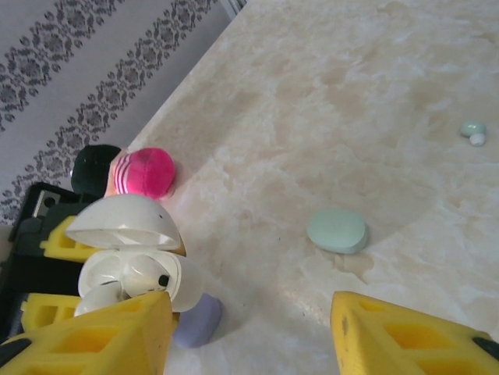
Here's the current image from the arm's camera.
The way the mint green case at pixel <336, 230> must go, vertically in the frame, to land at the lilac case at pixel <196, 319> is down.
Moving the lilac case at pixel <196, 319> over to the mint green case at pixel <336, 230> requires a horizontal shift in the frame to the right.
